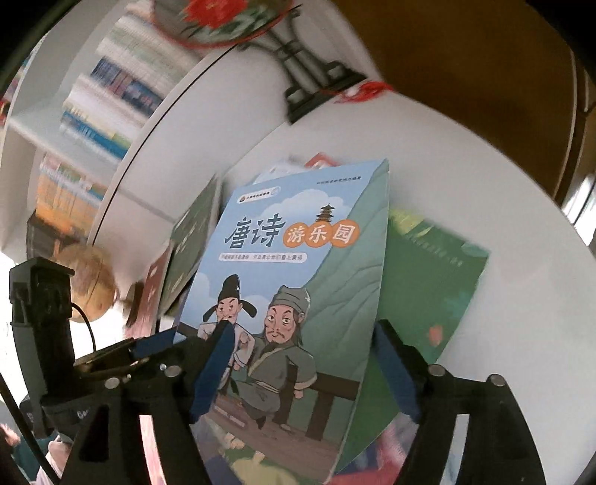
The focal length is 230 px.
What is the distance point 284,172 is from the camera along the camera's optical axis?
24.7 cm

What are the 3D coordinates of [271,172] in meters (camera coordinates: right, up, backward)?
(-0.035, 0.111, -0.265)

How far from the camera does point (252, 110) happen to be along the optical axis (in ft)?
1.09

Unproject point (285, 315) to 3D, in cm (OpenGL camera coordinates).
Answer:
(-0.9, -3.4, -14.4)

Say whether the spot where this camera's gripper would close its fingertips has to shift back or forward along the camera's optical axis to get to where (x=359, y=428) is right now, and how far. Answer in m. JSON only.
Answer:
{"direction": "back", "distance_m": 0.030}

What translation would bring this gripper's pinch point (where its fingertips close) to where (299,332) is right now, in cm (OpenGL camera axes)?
(-0.2, -0.6, -0.6)

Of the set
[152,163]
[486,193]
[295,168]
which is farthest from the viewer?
[152,163]

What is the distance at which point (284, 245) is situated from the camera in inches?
6.71

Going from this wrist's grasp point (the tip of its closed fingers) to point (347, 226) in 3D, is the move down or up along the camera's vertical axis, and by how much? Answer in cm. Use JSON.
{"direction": "up", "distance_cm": 6.1}

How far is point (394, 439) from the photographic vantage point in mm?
94

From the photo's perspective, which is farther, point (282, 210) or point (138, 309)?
point (138, 309)

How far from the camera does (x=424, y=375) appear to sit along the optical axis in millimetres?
69

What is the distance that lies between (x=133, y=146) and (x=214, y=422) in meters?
0.45

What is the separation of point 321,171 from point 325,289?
106mm

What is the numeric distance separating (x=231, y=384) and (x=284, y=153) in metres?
0.29

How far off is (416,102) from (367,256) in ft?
0.74

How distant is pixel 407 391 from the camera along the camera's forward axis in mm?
69

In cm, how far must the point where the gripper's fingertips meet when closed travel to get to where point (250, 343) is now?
4.4

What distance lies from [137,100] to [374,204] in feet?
1.54

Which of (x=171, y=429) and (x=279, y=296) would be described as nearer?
(x=171, y=429)

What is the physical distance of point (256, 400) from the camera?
128 mm

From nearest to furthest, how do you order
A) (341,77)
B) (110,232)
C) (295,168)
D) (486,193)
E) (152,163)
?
(486,193)
(295,168)
(341,77)
(152,163)
(110,232)

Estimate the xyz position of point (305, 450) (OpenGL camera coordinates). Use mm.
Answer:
(3, -108, -99)

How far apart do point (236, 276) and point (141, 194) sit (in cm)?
37.9

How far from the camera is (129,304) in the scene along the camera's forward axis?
0.47 meters

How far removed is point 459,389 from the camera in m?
0.06

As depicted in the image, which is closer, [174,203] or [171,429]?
[171,429]
